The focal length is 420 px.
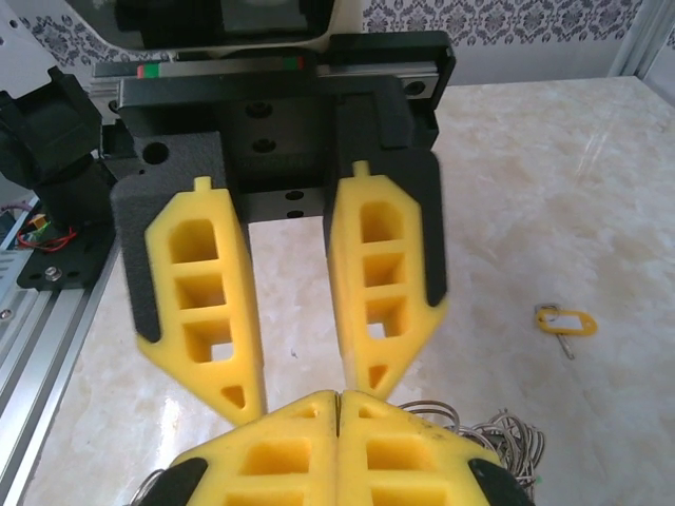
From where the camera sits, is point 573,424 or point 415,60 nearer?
point 415,60

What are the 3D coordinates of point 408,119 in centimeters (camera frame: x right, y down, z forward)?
(1.8, -3.5, 10.4)

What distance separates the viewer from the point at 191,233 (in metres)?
0.100

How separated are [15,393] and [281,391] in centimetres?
20.5

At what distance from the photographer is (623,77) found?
2.089ft

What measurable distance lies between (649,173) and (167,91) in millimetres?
553

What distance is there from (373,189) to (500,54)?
2.264 feet

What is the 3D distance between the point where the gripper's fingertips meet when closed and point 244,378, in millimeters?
24

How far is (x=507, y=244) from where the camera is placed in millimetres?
407

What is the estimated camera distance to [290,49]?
108 millimetres

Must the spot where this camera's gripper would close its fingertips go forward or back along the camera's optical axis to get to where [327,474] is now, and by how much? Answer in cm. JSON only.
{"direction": "back", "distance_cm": 3.3}

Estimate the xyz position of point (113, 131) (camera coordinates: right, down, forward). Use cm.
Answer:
(-6.6, -3.7, 12.2)

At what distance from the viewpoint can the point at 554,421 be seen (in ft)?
0.956

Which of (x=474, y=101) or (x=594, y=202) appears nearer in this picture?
(x=594, y=202)

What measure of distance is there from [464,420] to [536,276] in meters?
0.159

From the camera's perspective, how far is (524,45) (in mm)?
656

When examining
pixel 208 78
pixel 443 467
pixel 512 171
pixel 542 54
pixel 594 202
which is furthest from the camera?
pixel 542 54

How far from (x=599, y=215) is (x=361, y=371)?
1.412 ft

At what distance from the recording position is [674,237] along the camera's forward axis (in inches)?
16.01

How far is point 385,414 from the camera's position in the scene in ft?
0.257

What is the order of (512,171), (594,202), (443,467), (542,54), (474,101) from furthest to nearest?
(542,54)
(474,101)
(512,171)
(594,202)
(443,467)

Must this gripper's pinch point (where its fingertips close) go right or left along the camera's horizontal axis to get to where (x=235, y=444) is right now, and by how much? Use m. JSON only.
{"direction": "left", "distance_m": 0.017}

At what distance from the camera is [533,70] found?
0.685 metres

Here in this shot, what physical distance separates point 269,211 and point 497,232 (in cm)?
32.4

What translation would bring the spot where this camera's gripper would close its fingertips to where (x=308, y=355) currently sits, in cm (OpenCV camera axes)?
(-2.4, 4.3, 23.7)

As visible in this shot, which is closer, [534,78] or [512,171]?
[512,171]

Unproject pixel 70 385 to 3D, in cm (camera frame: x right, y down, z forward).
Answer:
(-20.7, 9.9, 31.7)
